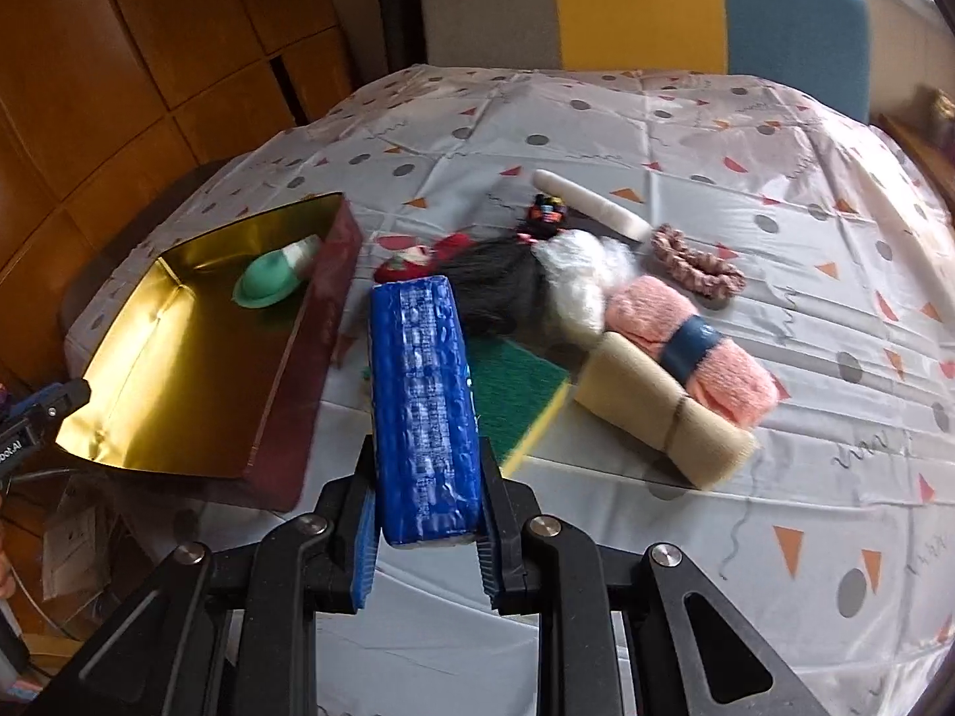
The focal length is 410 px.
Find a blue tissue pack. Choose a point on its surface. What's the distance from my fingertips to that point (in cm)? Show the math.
Where the fingertips would meet: at (428, 453), depth ≈ 12.9 cm
Blue tissue pack: at (429, 489), depth ≈ 9.0 cm
Ahead = object depth - fingertip depth = 9.0 - 12.9 = -3.9 cm
Right of the fingertips ≈ 0.0 cm
Down from the fingertips ≈ -0.2 cm
Distance = √(ahead² + right² + down²) = √((-3.9)² + 0.0² + (-0.2)²) = 3.9 cm
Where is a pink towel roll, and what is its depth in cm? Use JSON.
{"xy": [729, 382], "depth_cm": 17.8}
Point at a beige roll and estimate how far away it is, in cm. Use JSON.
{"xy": [623, 385], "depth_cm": 19.7}
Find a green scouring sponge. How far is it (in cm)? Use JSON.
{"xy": [517, 391], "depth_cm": 21.1}
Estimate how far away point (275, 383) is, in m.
0.221
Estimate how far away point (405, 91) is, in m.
0.689
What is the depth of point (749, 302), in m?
0.238
